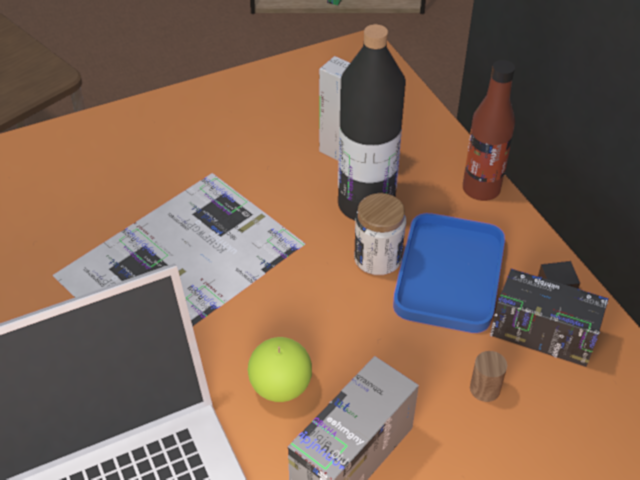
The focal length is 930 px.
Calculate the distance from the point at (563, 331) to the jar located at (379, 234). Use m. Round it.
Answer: 0.3 meters.
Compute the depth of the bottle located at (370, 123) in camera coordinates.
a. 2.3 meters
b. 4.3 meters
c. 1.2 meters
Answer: c
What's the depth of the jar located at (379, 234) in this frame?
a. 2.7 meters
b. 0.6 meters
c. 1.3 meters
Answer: c
